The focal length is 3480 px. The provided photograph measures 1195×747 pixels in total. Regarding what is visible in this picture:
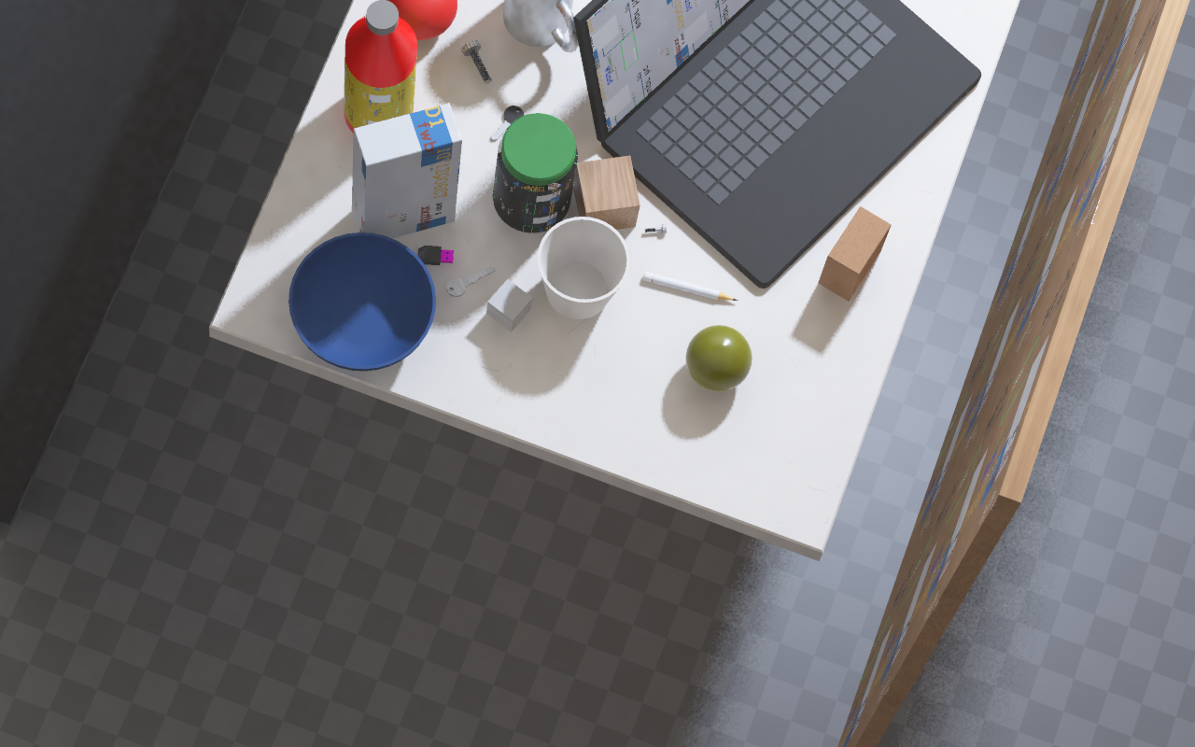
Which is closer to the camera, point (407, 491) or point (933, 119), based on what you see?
point (933, 119)

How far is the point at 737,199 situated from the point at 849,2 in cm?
24.7

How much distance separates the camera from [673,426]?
130.94 inches

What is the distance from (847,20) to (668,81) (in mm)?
194

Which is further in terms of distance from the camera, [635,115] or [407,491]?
[407,491]

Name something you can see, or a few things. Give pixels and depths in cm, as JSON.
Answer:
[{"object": "pen", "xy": [686, 287], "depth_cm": 336.9}, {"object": "cube", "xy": [509, 305], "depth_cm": 332.4}]

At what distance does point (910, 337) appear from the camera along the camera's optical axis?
4342mm

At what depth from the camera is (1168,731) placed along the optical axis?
4186 millimetres

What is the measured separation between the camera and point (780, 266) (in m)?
3.38

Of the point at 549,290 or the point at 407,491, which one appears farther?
the point at 407,491

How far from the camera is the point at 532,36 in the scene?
11.276 feet

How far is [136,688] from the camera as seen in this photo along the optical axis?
410.8cm

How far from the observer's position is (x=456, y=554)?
419.7 cm

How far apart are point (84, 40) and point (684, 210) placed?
70.3cm

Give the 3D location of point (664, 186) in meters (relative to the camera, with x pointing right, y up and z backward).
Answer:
(0.065, 0.183, -3.401)

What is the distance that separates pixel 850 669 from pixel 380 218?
3.698 ft

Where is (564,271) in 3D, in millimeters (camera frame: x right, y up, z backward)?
(-32, 99, -3370)

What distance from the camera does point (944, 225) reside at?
4399 mm
